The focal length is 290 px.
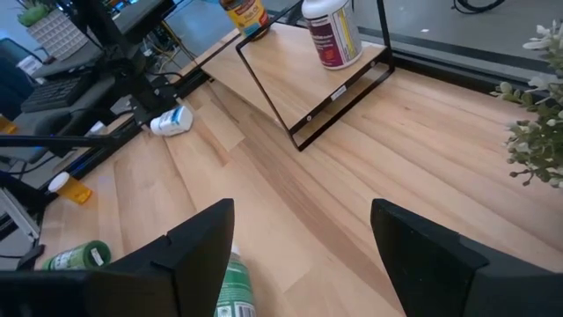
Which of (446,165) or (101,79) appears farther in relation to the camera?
(101,79)

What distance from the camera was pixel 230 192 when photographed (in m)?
0.439

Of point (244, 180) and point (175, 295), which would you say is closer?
point (175, 295)

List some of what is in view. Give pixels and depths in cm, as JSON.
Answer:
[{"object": "white cap", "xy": [60, 182], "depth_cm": 57.9}]

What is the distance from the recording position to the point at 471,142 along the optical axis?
1.051ft

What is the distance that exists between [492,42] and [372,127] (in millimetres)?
1644

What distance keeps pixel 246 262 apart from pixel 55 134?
29.81 inches

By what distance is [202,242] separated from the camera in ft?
0.240

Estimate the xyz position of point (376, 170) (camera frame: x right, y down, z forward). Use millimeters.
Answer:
(120, 13, 351)

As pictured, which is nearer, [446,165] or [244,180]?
[446,165]

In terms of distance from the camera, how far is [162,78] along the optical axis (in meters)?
0.758

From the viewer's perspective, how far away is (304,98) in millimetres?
427

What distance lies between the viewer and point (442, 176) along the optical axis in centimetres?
31.0

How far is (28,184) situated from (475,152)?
36.40 inches

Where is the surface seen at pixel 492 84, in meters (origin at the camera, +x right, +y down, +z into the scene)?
(0.254, -0.090, 0.336)

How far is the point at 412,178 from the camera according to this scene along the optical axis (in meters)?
0.324

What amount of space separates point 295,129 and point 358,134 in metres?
0.089

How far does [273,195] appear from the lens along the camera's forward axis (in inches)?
15.71
